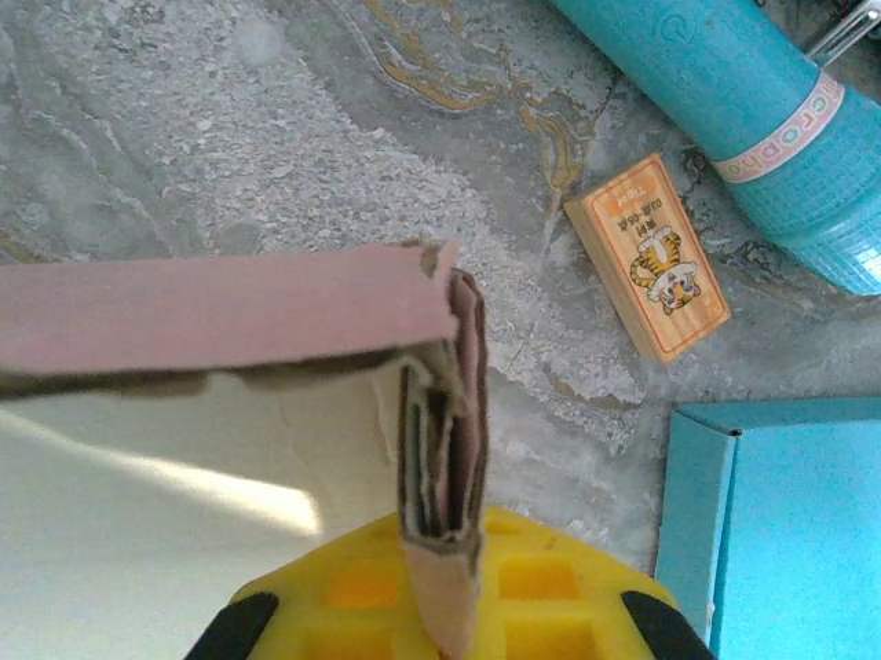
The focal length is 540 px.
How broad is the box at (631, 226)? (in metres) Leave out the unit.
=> 0.032
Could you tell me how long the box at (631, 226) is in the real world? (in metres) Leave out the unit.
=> 0.059
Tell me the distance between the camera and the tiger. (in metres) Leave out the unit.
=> 0.168
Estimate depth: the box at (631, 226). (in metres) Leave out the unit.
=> 0.163
